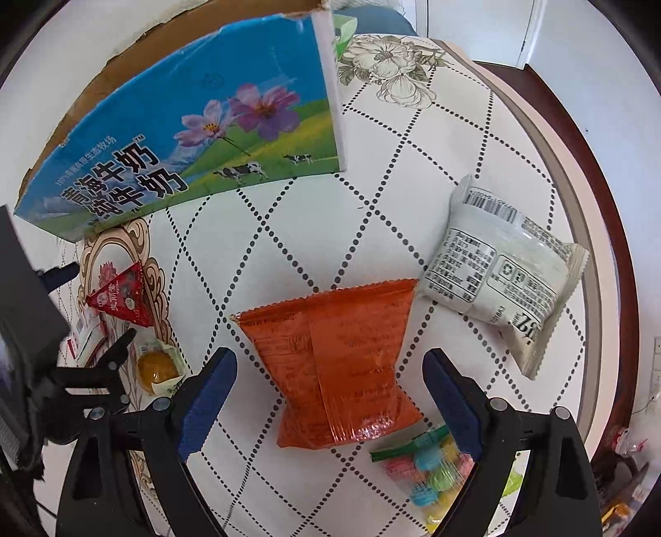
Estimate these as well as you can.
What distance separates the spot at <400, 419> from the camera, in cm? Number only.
11.6
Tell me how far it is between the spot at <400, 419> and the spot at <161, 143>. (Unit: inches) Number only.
8.0
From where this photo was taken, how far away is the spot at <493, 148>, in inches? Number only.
5.4
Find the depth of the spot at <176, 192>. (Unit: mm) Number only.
159
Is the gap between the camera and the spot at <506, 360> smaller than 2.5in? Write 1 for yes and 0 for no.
0
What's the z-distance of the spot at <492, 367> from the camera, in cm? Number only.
12.0
